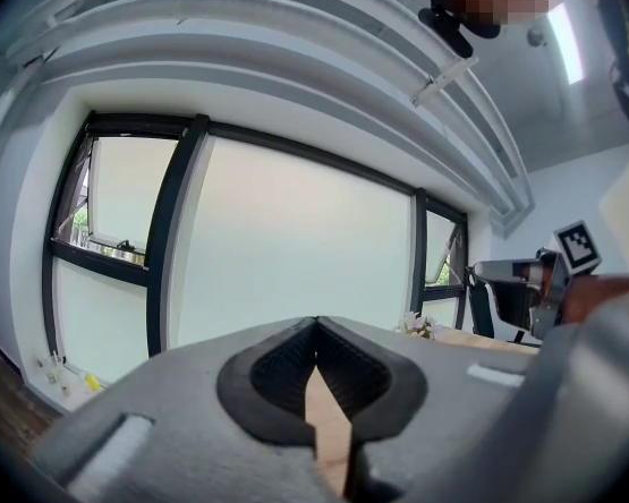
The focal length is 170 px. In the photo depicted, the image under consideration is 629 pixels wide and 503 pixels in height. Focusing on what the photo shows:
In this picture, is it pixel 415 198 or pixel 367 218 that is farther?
pixel 415 198

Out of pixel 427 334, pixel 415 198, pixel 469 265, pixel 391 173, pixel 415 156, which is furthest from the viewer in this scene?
pixel 469 265

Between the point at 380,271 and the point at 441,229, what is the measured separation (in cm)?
108.4

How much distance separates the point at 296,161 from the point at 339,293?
878mm

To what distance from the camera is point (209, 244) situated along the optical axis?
81.7 centimetres

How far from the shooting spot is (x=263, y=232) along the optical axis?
0.912 m

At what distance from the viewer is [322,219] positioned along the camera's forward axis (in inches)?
40.61

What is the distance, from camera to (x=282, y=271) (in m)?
0.946

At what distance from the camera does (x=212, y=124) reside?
74.3cm

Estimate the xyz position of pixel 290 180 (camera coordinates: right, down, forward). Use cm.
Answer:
(-14.4, -42.3, 96.6)

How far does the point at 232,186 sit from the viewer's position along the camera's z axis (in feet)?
2.804

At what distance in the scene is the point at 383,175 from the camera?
114.4 cm

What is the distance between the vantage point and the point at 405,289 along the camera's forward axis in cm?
126.7

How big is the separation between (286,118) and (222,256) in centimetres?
79.1

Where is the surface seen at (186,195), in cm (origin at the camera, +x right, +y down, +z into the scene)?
(-67.7, -28.3, 75.3)

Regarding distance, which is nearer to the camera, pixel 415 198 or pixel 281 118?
pixel 281 118

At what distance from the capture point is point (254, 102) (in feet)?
2.021

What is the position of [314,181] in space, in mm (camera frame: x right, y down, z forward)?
(-1, -437, 1018)

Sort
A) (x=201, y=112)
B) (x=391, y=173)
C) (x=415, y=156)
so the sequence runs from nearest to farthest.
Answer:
1. (x=201, y=112)
2. (x=415, y=156)
3. (x=391, y=173)

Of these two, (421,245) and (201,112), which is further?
(421,245)

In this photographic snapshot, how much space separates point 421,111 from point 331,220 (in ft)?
2.900

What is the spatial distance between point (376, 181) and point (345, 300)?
34.63 inches

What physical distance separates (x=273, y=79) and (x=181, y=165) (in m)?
0.625
